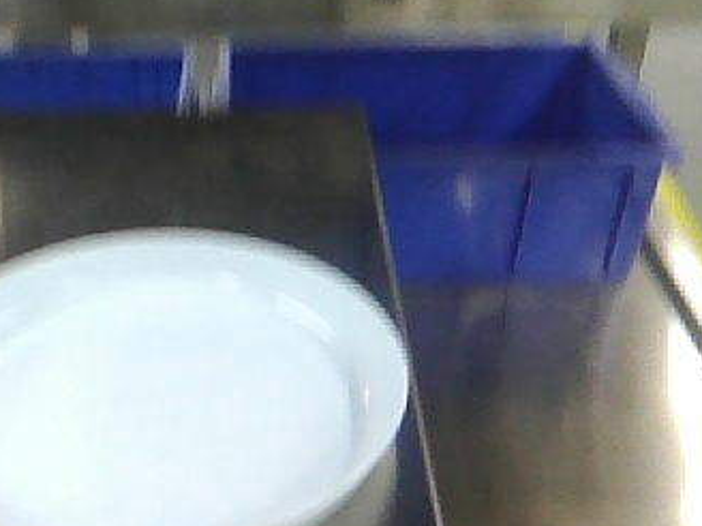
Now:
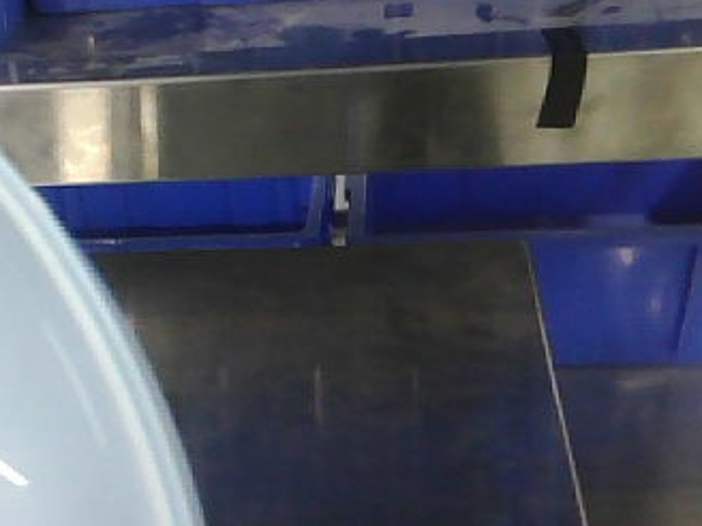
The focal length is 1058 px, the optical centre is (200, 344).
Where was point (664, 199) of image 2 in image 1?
[508, 134]
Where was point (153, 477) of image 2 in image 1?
moved
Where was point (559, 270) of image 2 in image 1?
[409, 189]
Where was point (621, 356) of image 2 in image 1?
[465, 274]
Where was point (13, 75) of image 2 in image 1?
out of view
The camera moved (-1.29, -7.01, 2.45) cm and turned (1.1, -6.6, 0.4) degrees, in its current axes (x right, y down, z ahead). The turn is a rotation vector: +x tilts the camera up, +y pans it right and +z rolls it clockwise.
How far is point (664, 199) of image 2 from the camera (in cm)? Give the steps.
Same point in image 1: (508, 134)
Lens distortion: small
Corrected for the turn = (508, 134) rotated by (-1.1, 6.6, -0.4) degrees = (642, 144)
Shift in y = 144 − 199 = -55 px
Pixels from centre = 144 − 344 = -200 px
Depth = (focal length × move down − pixels from centre × move ahead) ÷ shift = (1058 × (-7.01) − (-200) × 2.45) ÷ (-55) = (-7416.58 − (-490)) ÷ (-55) = -6926.58 ÷ (-55) = 125.9 cm
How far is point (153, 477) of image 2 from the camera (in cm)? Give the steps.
Same point in image 1: it moved, so can't triangulate
Estimated depth ≈ 10.6 cm
